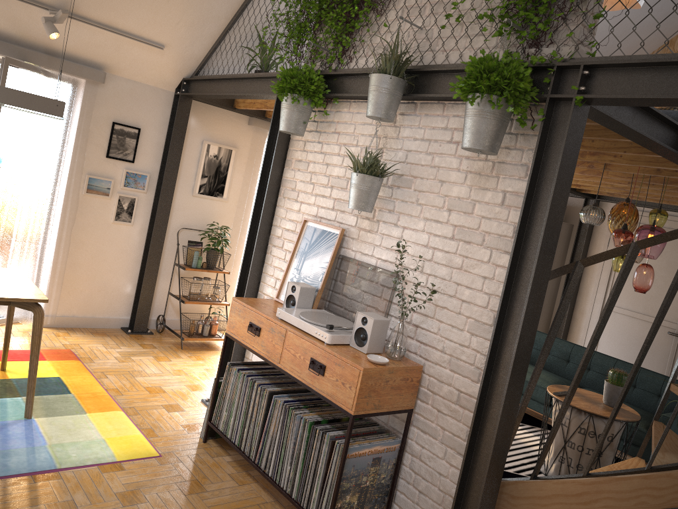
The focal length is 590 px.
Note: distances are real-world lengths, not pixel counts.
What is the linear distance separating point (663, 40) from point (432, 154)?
5.24 metres

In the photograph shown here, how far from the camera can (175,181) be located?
18.7 ft

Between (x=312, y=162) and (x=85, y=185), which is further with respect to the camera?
(x=85, y=185)

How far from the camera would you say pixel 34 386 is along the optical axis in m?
3.54

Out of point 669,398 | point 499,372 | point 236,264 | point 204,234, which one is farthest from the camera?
point 236,264

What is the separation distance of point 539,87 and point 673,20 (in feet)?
16.7

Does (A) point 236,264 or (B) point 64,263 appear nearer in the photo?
(B) point 64,263

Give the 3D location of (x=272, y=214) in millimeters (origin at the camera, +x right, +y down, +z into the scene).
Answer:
(-487, -111, 4295)

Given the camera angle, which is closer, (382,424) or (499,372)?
(499,372)

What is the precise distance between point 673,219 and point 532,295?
5015mm

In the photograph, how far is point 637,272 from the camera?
458cm

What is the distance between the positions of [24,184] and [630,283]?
21.3ft

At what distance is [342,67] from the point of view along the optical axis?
3843mm

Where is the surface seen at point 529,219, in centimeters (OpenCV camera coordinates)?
(86, -4, 266)

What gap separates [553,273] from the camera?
2.79 metres

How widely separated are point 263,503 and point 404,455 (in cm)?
83

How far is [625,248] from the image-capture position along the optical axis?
8.32 feet

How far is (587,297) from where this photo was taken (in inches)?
287

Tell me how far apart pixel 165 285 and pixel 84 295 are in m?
0.80

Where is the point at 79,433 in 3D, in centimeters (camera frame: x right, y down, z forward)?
(-155, 122, 351)

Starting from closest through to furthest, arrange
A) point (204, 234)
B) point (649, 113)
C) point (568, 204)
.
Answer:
1. point (649, 113)
2. point (204, 234)
3. point (568, 204)

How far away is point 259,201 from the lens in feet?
14.3

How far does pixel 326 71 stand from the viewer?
396 centimetres
